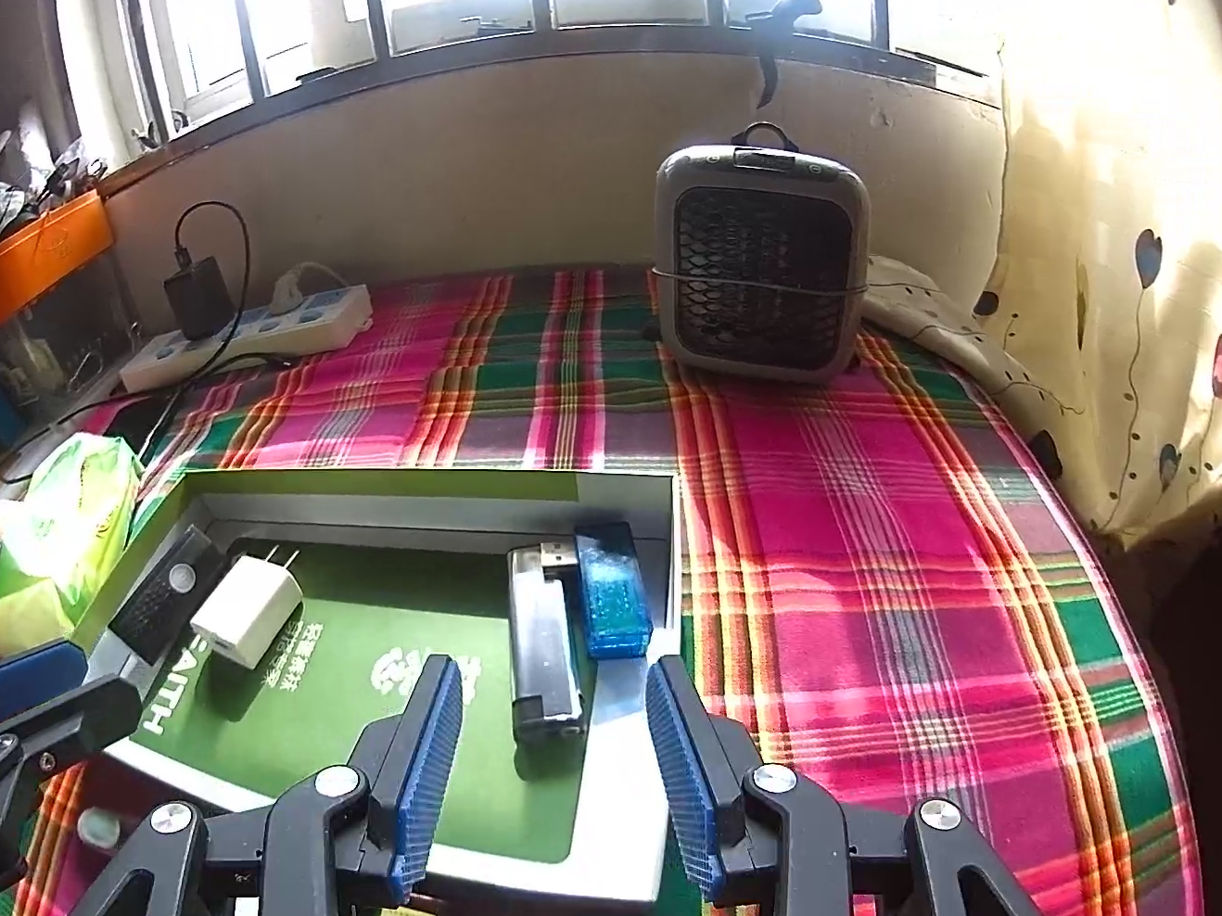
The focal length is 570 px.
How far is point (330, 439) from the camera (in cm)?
31.1
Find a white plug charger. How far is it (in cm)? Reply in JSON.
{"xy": [245, 611], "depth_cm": 20.1}
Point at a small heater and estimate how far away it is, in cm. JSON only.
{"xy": [762, 263], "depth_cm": 26.1}
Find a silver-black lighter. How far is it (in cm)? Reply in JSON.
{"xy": [544, 648], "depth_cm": 18.9}
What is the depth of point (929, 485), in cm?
23.9
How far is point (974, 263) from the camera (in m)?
0.354
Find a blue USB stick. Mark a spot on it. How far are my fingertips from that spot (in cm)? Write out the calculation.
Where the fingertips would meet: at (553, 685), depth ~ 12.9 cm
Blue USB stick: at (609, 590), depth ~ 19.5 cm
Forward = object depth - fingertip depth = 19.5 - 12.9 = 6.6 cm
Right of the fingertips ~ 2.0 cm
Down from the fingertips ~ -1.5 cm
Straight-line distance = sqrt(forward**2 + right**2 + down**2) = sqrt(6.6**2 + 2.0**2 + (-1.5)**2) = 7.1 cm
